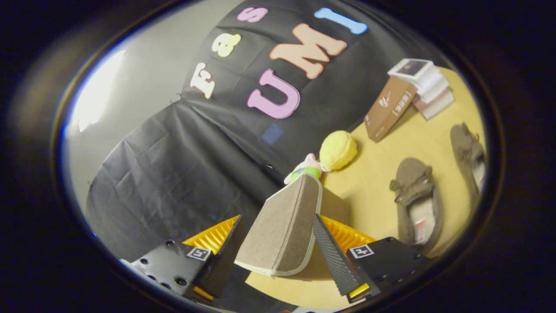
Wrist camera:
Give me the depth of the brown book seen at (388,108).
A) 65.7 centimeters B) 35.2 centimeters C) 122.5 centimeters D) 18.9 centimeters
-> B) 35.2 centimeters
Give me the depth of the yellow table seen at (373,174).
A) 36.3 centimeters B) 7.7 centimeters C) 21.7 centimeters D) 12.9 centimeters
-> A) 36.3 centimeters
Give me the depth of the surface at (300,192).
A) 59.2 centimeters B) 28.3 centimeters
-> B) 28.3 centimeters
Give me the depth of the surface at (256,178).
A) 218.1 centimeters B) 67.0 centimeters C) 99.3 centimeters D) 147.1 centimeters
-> C) 99.3 centimeters
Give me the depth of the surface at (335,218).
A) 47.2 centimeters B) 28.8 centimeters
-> B) 28.8 centimeters
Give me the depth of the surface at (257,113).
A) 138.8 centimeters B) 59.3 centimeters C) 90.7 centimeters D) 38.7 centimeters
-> C) 90.7 centimeters
